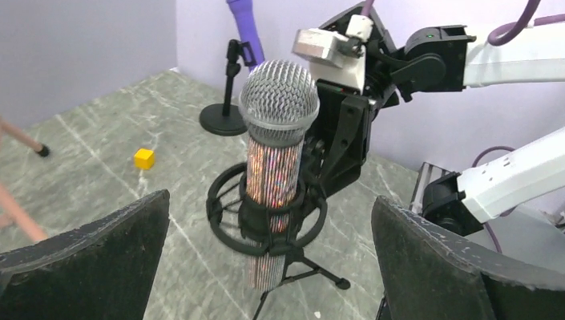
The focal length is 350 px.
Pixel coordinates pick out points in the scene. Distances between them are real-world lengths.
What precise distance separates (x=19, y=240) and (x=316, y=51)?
472mm

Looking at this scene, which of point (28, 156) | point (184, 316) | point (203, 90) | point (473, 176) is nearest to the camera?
point (184, 316)

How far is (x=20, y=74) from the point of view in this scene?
0.618 metres

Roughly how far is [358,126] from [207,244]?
30.7cm

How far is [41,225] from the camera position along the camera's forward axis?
0.496 metres

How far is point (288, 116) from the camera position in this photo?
0.212 meters

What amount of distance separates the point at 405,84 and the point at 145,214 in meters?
0.329

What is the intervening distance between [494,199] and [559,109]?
1.095ft

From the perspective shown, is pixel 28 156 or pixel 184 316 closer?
pixel 184 316

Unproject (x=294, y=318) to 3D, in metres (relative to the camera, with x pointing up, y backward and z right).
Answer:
(-0.207, -0.451, 0.016)

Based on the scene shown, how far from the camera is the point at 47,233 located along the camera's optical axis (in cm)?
48.8

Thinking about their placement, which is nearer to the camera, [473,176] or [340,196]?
[473,176]

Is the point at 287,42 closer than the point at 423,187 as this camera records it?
No

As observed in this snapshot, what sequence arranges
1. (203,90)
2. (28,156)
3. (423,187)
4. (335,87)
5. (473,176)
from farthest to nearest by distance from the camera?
1. (203,90)
2. (423,187)
3. (28,156)
4. (473,176)
5. (335,87)

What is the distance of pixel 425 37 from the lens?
0.367m

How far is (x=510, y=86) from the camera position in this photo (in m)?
0.638

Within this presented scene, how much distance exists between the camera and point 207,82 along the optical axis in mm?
965

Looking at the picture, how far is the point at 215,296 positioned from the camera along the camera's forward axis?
45.8cm

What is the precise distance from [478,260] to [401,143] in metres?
0.759

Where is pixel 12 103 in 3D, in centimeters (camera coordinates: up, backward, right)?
(10.2, -62.6, -49.2)

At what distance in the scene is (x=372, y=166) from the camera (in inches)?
29.63

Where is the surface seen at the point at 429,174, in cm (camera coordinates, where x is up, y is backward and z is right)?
(-3.2, -76.2, 32.5)

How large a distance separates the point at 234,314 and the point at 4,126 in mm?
416
